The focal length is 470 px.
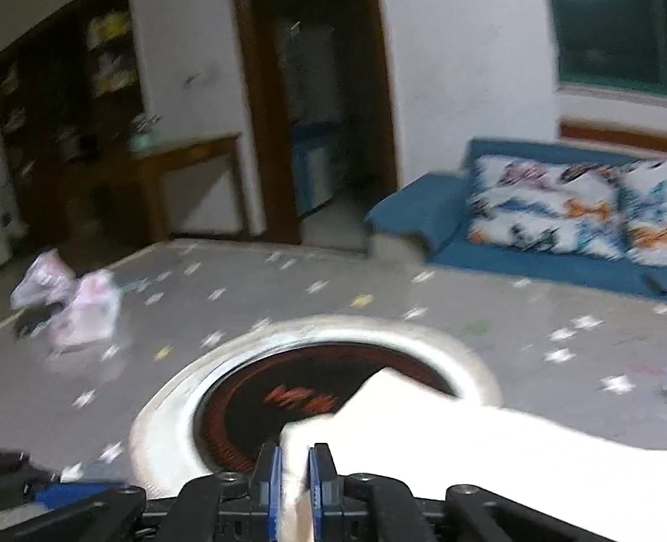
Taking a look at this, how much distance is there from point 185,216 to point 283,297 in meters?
2.528

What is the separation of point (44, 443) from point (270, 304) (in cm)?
32.4

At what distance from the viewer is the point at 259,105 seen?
2.530 metres

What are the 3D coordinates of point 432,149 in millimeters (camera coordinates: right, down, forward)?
(475, -585, 2175)

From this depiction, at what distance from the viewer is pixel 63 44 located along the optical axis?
3027mm

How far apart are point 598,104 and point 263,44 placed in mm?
1836

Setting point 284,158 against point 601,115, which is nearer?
point 601,115

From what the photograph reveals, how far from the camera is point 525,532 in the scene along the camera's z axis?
7.1 centimetres

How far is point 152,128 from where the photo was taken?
2704mm

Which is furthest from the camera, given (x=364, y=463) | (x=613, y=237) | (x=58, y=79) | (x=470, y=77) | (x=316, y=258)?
(x=58, y=79)

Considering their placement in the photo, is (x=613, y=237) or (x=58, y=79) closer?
(x=613, y=237)

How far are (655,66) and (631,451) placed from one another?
9.039 ft

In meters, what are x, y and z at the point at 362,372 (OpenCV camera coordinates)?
(0.028, 0.094, 0.438)

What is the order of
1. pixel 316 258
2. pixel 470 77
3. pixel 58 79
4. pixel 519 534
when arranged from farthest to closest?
pixel 58 79, pixel 470 77, pixel 316 258, pixel 519 534

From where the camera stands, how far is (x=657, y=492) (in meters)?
0.238

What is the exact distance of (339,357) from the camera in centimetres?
46.4

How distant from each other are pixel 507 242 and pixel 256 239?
63.10 inches

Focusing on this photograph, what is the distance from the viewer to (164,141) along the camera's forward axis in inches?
107.94

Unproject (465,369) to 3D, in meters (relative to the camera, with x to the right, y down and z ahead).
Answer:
(0.124, 0.088, 0.421)

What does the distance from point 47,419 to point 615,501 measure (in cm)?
49.1

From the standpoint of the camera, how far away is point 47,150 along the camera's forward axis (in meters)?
3.467

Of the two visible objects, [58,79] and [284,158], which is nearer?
[284,158]

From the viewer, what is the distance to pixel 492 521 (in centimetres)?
7.1
